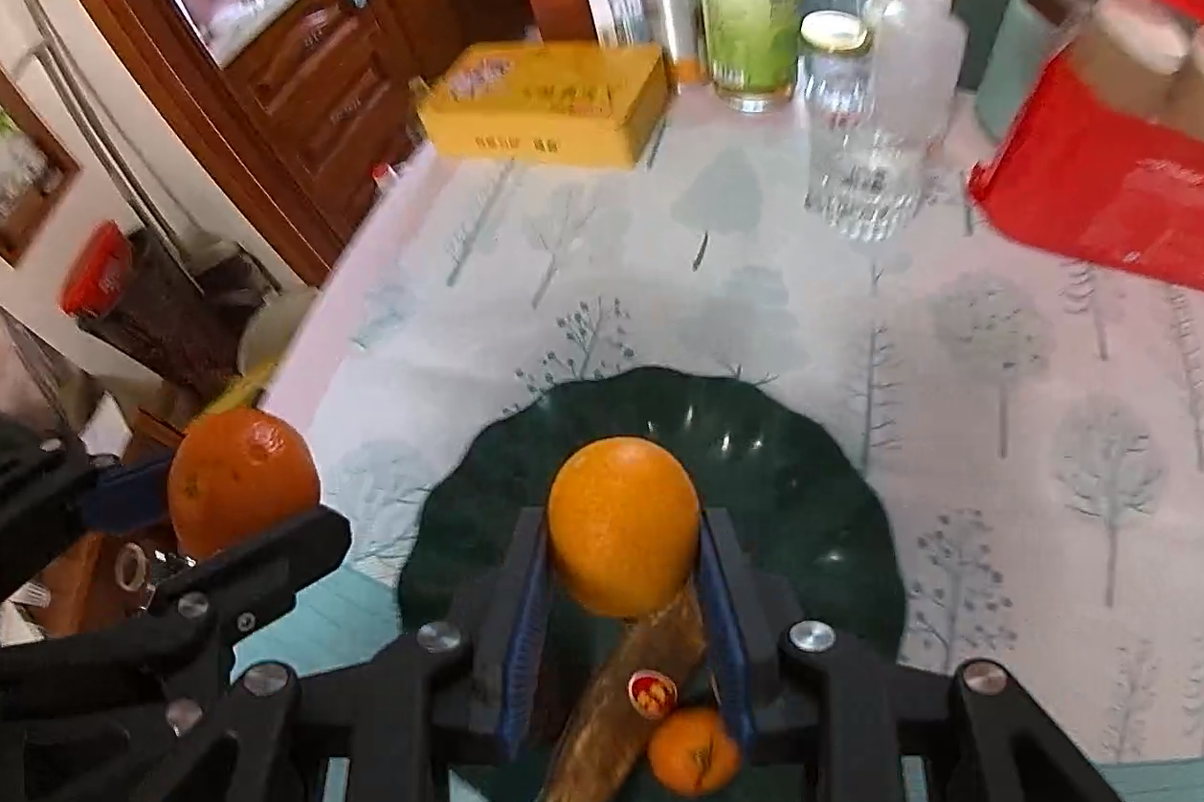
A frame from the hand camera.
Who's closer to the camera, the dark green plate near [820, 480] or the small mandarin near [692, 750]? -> the small mandarin
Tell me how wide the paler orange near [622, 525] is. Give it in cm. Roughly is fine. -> 3 cm
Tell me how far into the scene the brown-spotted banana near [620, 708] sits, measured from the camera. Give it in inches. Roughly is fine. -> 8 in
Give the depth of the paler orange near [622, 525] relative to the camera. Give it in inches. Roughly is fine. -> 4 in
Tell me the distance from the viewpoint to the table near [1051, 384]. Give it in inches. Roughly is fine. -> 11 in
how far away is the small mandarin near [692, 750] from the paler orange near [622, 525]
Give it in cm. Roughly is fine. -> 16 cm
